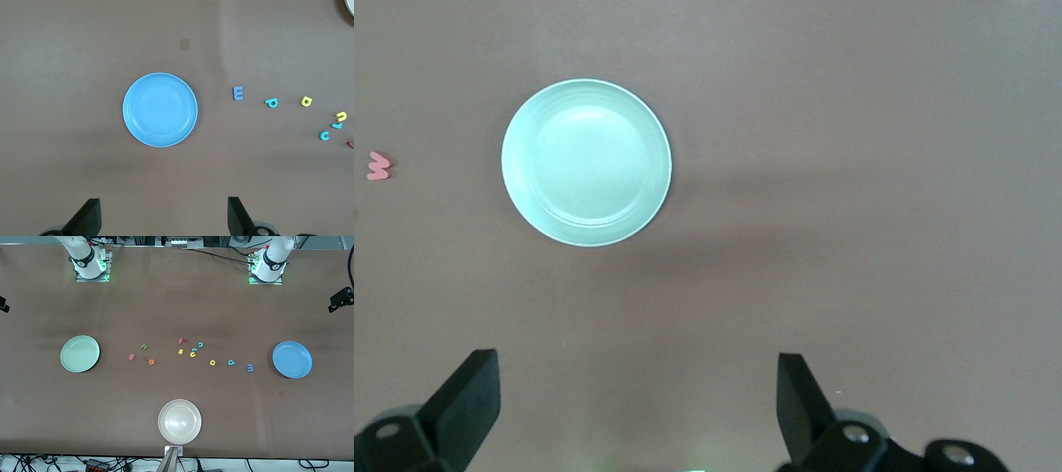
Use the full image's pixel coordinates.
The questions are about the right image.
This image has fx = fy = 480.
how far in front of the tool tip is the green plate at pixel [586, 162], along the approach
(in mm) Leave out the unit.
Answer:
418
How far is the green plate at pixel [586, 162] from the tool's pointing line, up or down, in the wrist camera image? (in mm) Leave out the unit. Use signs: + is up.
Answer:
+46
does the gripper need to shift right to line up with the green plate at pixel [586, 162]
(yes/no)
Answer:
no
